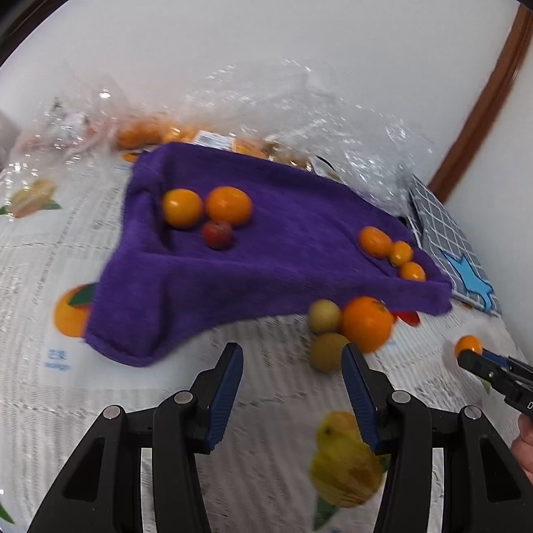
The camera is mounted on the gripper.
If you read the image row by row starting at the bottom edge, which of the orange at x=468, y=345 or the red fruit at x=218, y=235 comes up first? The orange
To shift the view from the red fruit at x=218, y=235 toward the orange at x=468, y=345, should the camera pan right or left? Right
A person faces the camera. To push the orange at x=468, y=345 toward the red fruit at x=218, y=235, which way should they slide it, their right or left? Right
